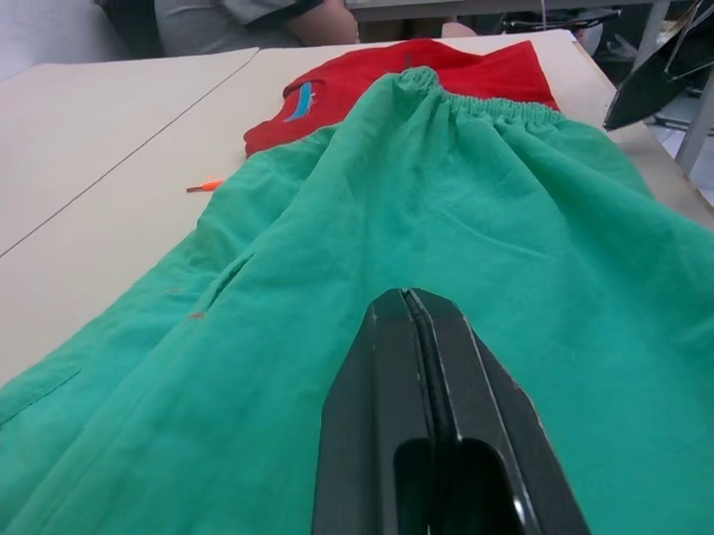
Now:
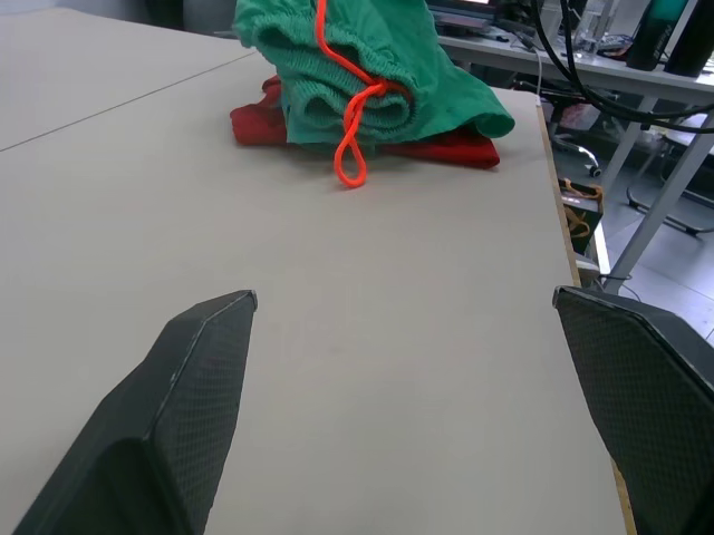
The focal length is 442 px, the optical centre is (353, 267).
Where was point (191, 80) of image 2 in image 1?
[196, 106]
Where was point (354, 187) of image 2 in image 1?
hidden
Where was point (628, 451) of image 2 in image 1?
on the gripper
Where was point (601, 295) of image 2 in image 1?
on the gripper
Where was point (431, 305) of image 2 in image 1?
hidden
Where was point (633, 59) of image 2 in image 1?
out of view
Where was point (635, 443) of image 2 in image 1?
on the gripper
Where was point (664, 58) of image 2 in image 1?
out of view
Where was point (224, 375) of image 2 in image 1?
on the gripper
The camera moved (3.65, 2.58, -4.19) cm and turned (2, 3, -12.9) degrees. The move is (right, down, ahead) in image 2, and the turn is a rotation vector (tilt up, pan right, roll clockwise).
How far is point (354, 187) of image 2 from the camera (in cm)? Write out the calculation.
Same point in image 1: hidden, so can't triangulate
Depth ≈ 31.0 cm
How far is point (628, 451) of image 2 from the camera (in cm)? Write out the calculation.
Same point in image 1: it moves with the camera, so can't triangulate
Depth ≈ 7.4 cm
